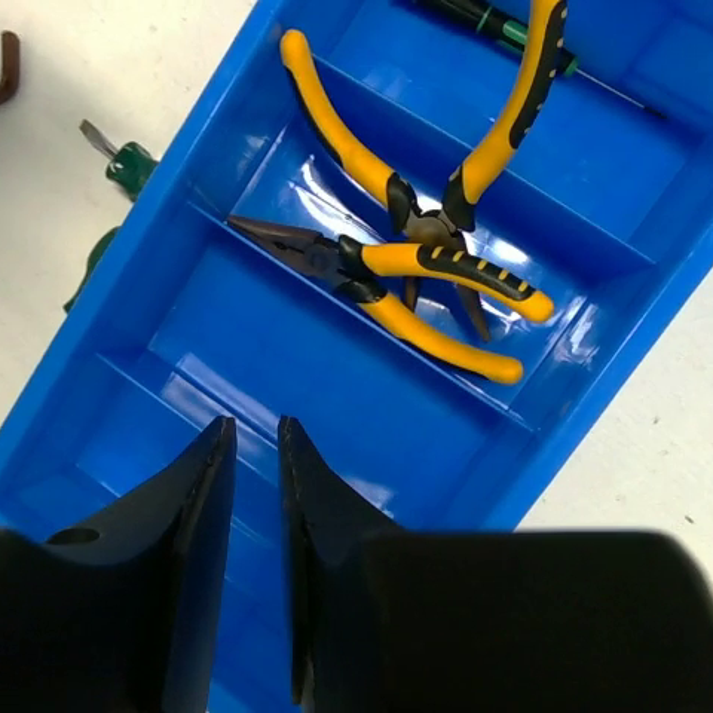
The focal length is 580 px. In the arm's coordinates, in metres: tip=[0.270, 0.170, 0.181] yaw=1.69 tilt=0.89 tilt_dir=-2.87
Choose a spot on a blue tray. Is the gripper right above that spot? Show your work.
Blue tray: pixel (615, 207)
Where the gripper would land: (323, 392)
Gap right in the picture ≈ 0.143 m
Gap up in the picture ≈ 0.095 m
Picture right, in the arm's axes = (cos(yaw), sin(yaw)) = (cos(1.69), sin(1.69)) = (-0.119, 0.993)
Picture up, in the arm's axes = (-sin(yaw), cos(yaw)) = (-0.993, -0.119)
Move = gap right × picture right + gap up × picture up = 0.143 × (-0.119, 0.993) + 0.095 × (-0.993, -0.119) = (-0.111, 0.131) m
New position = tip + move = (0.270, 0.170) + (-0.111, 0.131) = (0.159, 0.301) m
Distance to move = √((-0.111)² + 0.131²) = 0.172 m
Lined up (within 0.02 m)? 0.172 ≥ 0.02, so no
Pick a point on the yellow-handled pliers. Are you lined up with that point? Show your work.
Yellow-handled pliers: pixel (348, 263)
Where the gripper would land: (323, 392)
Gap right in the picture ≈ 0.015 m
Gap up in the picture ≈ 0.063 m
Picture right, in the arm's axes = (cos(yaw), sin(yaw)) = (cos(1.69), sin(1.69)) = (-0.119, 0.993)
Picture up, in the arm's axes = (-sin(yaw), cos(yaw)) = (-0.993, -0.119)
Move = gap right × picture right + gap up × picture up = 0.015 × (-0.119, 0.993) + 0.063 × (-0.993, -0.119) = (-0.064, 0.007) m
New position = tip + move = (0.270, 0.170) + (-0.064, 0.007) = (0.206, 0.177) m
Distance to move = √((-0.064)² + 0.007²) = 0.064 m
Lined up (within 0.02 m)? 0.064 ≥ 0.02, so no
